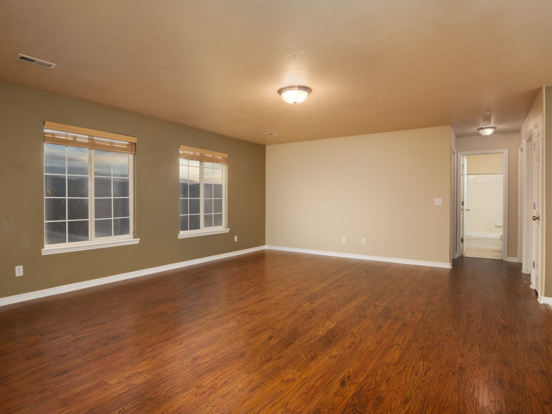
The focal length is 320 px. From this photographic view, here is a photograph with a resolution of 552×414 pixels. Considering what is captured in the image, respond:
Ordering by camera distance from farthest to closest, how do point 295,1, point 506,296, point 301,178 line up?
point 301,178
point 506,296
point 295,1

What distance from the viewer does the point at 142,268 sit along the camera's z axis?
16.6 ft

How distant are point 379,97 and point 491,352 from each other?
301 cm

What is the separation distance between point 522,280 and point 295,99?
438cm

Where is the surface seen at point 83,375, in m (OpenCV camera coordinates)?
(-1.36, 1.19, 2.23)

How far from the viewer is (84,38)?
2.64 metres

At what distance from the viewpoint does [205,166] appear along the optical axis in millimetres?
6288

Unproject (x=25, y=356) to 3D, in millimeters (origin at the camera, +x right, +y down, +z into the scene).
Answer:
(-1969, 1178, 2484)

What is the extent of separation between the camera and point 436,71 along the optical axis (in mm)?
3255

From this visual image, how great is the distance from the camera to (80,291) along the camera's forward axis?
418cm

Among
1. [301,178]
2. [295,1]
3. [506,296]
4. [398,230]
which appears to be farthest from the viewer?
[301,178]

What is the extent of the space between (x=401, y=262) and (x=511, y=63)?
391 cm

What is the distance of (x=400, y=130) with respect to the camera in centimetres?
607

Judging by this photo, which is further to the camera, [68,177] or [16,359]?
[68,177]

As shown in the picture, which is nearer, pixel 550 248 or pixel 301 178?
pixel 550 248

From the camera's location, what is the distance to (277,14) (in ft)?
7.56

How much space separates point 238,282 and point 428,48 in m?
3.66

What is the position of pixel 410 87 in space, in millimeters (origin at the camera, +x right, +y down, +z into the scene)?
(1564, -1391, 3694)

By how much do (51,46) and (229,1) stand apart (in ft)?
5.78

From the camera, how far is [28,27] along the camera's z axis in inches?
97.7

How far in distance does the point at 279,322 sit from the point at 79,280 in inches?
115

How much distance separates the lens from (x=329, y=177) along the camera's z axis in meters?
6.94

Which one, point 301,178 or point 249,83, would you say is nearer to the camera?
point 249,83
